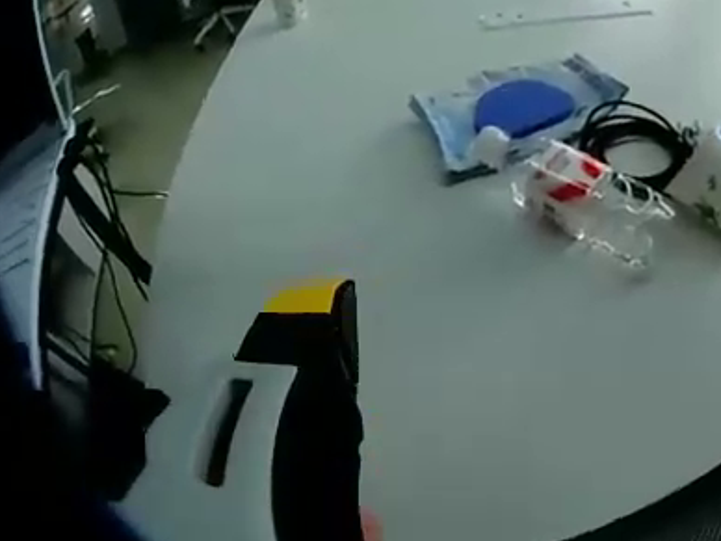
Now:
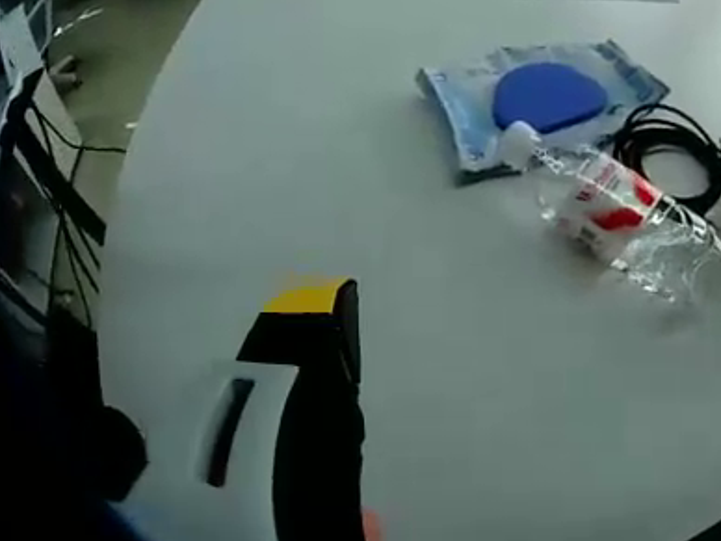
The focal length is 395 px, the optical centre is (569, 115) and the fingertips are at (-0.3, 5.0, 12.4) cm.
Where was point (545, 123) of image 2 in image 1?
[518, 128]
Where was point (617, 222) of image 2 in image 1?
[569, 194]
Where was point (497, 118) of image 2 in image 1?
[477, 128]
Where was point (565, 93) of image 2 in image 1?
[537, 103]
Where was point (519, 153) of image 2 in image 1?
[493, 153]
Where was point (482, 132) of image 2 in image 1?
[464, 141]
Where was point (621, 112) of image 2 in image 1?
[585, 112]
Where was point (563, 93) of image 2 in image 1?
[535, 103]
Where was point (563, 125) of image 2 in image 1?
[536, 129]
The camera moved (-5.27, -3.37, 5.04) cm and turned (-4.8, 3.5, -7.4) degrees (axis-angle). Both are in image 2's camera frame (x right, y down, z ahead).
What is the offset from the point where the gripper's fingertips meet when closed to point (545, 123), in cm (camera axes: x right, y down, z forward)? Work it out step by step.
In image 1: (518, 128)
Lens distortion: small
With the camera's turn undone = (518, 128) rotated by (4.8, -3.5, 7.4) degrees = (494, 87)
Disparity in x = 494 − 545 = -51 px
Pixels from centre = 494 − 569 = -75 px
Depth = (focal length × move right − pixels from centre × move ahead) / disparity = (395 × (-5.27) − (-75) × 5.04) / (-51) = (-2081.65 − (-378)) / (-51) = -1703.65 / (-51) = 33.4 cm
Right of the camera = (x − centre x) × depth / focal length = (545 − 569) × 33.4 / 395 = -2.0 cm
Down from the camera = (y − centre y) × depth / focal length = (123 − 115) × 33.4 / 395 = 0.7 cm
From the fingertips = (right, down, depth) − fingertips = (-2.0, 0.7, 33.4) − (-0.3, 5.0, 12.4) = (-1.7, -4.3, 21.0) cm
Between the fingers? no
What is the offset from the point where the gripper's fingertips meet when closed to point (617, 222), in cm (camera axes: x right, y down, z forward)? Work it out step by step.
In image 1: (569, 194)
Lens distortion: small
With the camera's turn undone = (569, 194) rotated by (4.8, -3.5, 7.4) degrees = (537, 158)
Disparity in x = 537 − 617 = -80 px
Pixels from centre = 537 − 569 = -32 px
Depth = (focal length × move right − pixels from centre × move ahead) / disparity = (395 × (-5.27) − (-32) × 5.04) / (-80) = (-2081.65 − (-161.28)) / (-80) = -1920.37 / (-80) = 24.0 cm
Right of the camera ≈ 3.0 cm
Down from the camera ≈ 6.7 cm
From the fingertips = (right, down, depth) − fingertips = (3.0, 6.7, 24.0) − (-0.3, 5.0, 12.4) = (3.3, 1.7, 11.6) cm
Between the fingers? no
